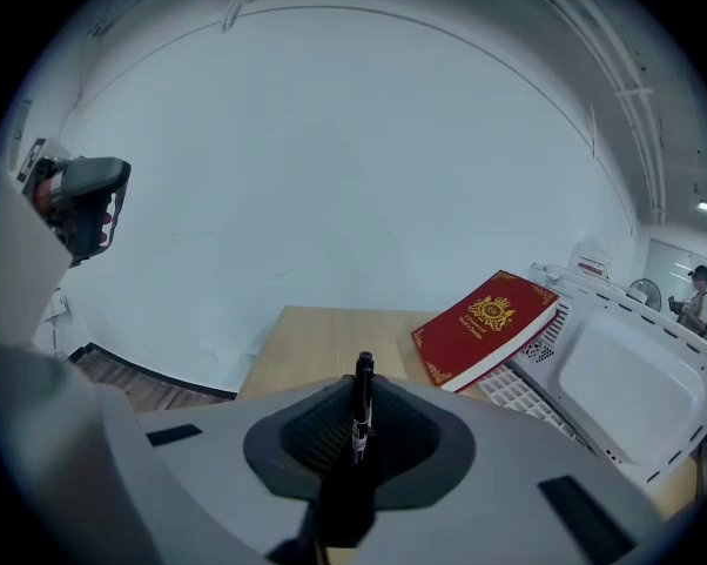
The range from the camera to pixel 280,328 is 440 mm.
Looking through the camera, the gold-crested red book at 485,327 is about 281 mm away.
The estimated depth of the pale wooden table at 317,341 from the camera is 407 mm.
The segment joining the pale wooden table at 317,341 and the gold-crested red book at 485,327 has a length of 363 mm.
